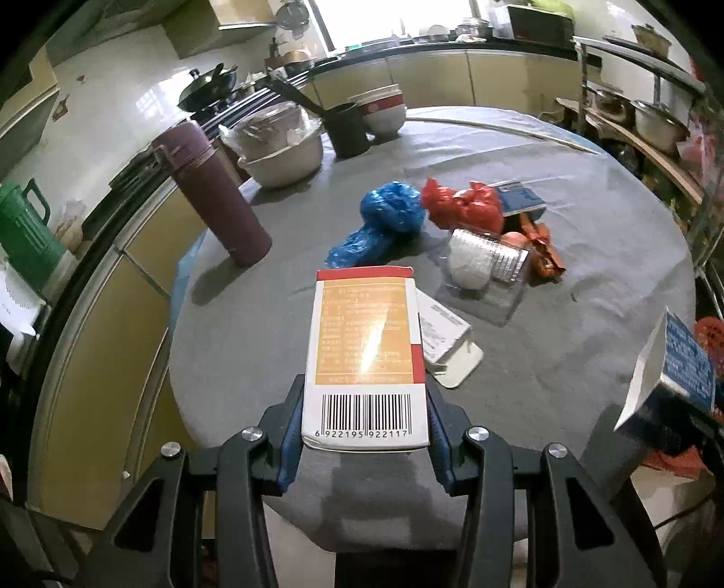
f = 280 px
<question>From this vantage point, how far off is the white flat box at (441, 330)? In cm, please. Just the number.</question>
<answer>21.5</answer>
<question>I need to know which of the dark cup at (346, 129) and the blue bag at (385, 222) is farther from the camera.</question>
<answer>dark cup</answer>
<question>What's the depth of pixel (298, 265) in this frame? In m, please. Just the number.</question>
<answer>0.338</answer>
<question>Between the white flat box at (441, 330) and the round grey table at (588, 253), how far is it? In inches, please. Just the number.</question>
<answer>8.1</answer>
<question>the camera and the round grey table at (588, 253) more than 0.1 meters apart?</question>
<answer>Yes.</answer>
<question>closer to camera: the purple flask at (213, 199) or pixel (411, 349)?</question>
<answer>pixel (411, 349)</answer>
